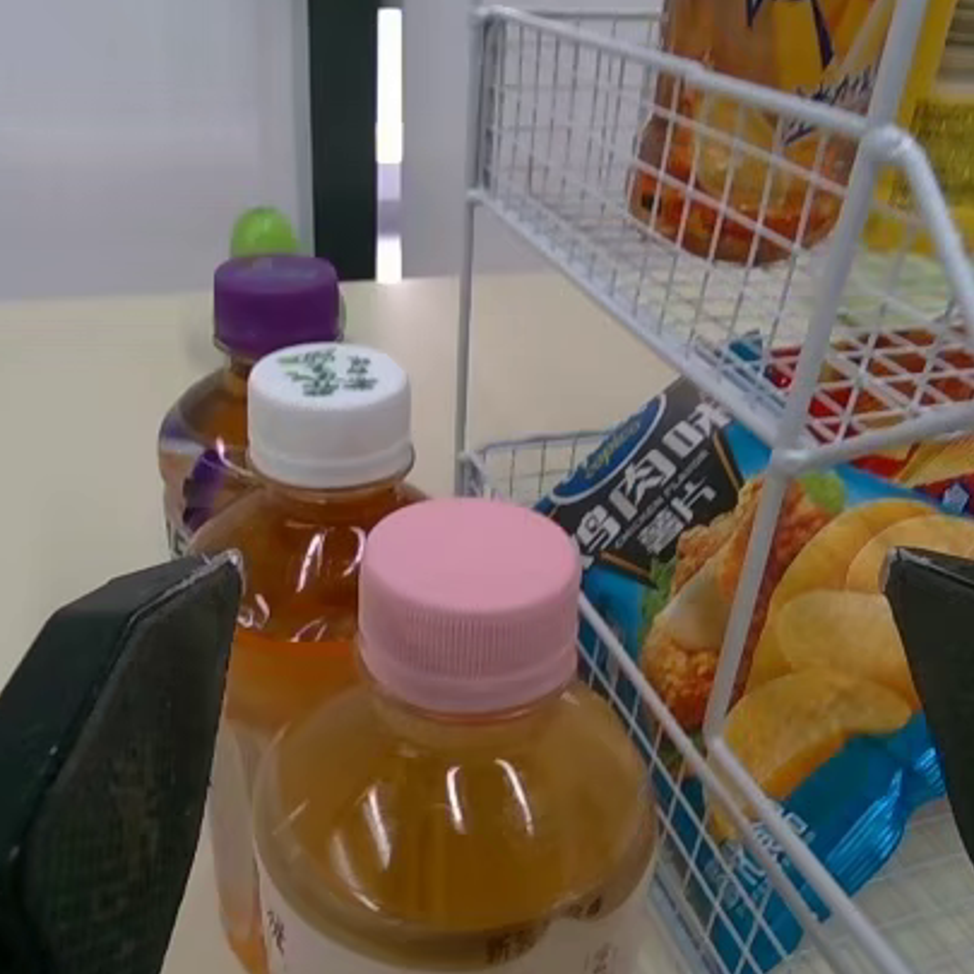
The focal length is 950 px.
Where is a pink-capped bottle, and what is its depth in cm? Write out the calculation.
Location: (462, 823)
Edge pixels: (258, 781), (648, 781)
Size in the image = 648 - 258 = 390 px
Physical size ≈ 5.6 cm
Distance = focal length * physical size / size in the image = 950 * 5.6 / 390 = 13.6 cm
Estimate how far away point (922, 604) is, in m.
0.10
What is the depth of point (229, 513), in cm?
18.3
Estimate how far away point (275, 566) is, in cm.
17.4
